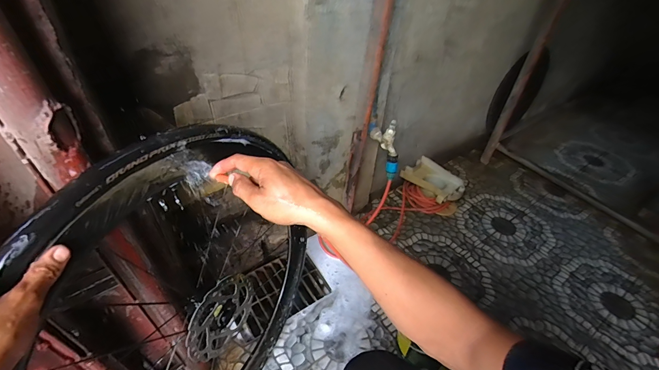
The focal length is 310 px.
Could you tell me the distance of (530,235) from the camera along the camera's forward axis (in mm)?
1207

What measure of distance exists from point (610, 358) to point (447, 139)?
1006 millimetres

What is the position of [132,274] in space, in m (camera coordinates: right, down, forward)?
(-0.306, 0.139, 0.490)

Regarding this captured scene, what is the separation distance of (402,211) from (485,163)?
57.1cm

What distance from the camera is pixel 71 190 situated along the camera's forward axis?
33.9 cm

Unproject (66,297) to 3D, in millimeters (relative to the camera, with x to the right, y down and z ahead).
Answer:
(-402, 172, 483)

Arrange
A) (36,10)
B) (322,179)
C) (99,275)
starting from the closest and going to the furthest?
(36,10), (99,275), (322,179)

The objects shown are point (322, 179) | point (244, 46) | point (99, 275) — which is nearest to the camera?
point (99, 275)

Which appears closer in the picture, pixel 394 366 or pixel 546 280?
pixel 394 366

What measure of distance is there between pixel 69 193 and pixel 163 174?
0.106 m

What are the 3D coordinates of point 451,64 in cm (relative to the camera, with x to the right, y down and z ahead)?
(45.0, -44.2, 115.7)

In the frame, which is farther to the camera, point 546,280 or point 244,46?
point 546,280

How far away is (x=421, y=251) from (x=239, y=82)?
0.825 meters

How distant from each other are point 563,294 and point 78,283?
1283 millimetres

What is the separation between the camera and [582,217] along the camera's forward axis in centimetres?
127.8

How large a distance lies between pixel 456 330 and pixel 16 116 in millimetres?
499

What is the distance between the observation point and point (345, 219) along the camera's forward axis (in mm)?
371

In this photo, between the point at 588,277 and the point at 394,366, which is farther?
the point at 588,277

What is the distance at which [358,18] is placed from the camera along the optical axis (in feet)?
2.452

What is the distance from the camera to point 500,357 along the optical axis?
30.7cm

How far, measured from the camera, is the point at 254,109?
0.809 meters

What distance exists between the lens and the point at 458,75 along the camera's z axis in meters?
1.215

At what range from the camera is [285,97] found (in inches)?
33.06
